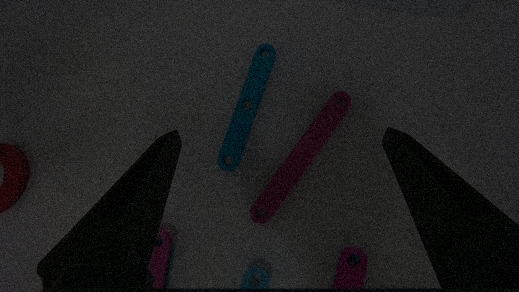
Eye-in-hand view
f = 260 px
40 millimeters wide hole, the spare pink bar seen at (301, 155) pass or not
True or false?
True.
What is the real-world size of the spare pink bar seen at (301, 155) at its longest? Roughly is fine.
127 millimeters.
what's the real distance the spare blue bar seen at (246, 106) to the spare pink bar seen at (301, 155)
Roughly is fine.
65 millimeters.
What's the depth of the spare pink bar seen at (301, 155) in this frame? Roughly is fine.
209 millimeters.
